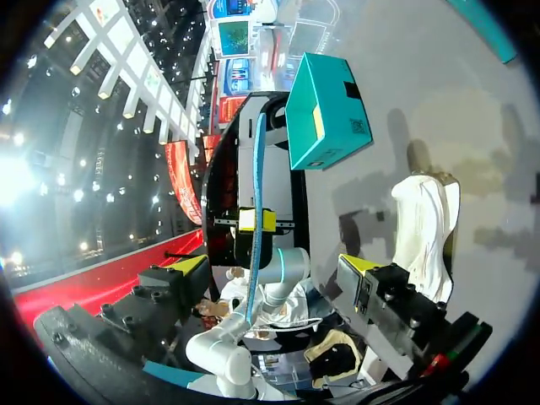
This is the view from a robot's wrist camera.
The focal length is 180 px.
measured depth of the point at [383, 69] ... 0.283 m
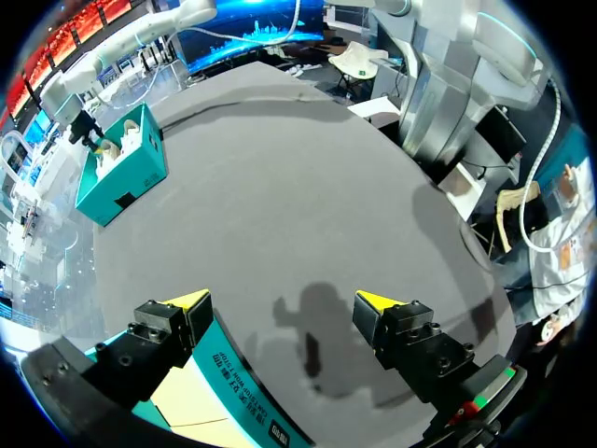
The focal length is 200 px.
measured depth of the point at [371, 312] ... 0.087 m
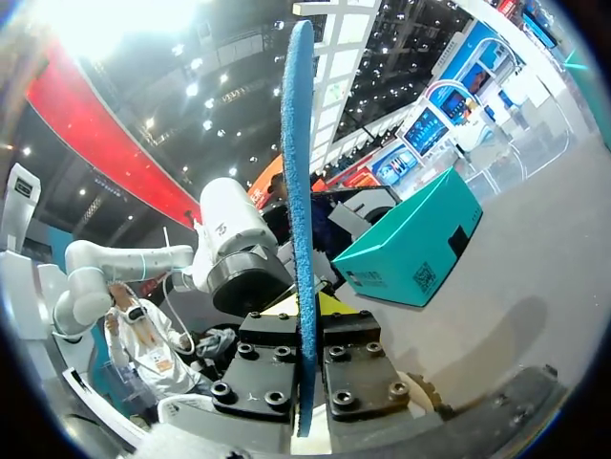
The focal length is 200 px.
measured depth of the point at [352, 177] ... 7.199 m
